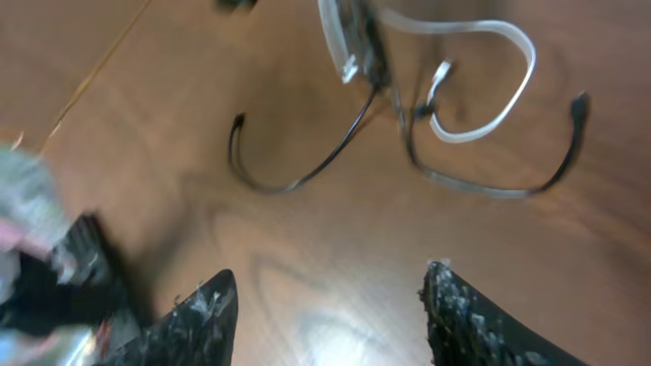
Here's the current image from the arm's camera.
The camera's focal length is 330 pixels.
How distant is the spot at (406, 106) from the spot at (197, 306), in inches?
13.8 inches
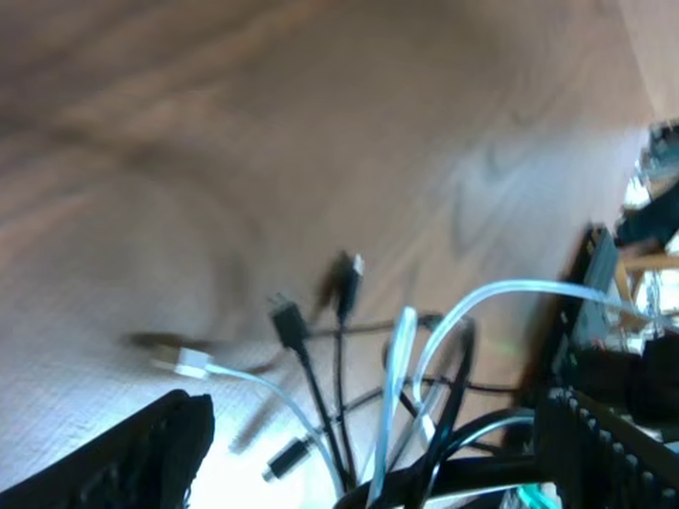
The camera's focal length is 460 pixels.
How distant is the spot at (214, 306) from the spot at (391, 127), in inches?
7.4 inches
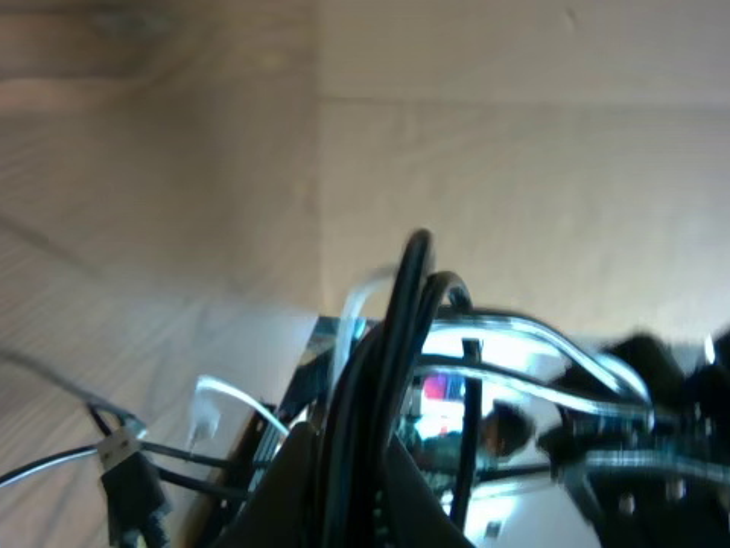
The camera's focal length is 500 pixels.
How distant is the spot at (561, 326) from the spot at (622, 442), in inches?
30.4 inches
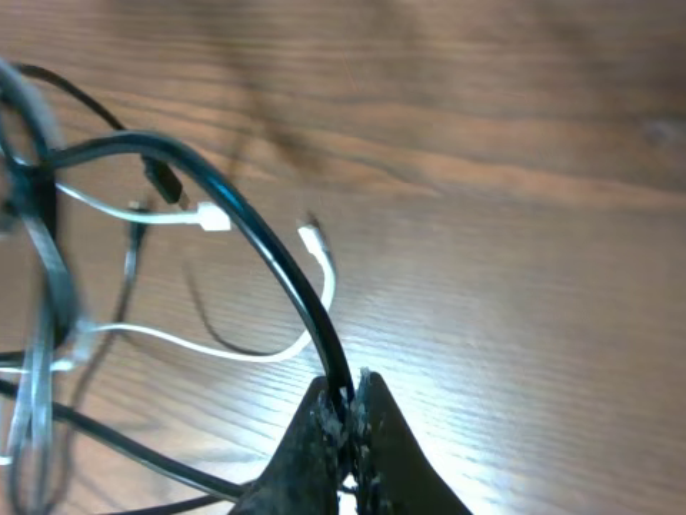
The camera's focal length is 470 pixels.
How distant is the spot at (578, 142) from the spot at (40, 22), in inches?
15.8 inches
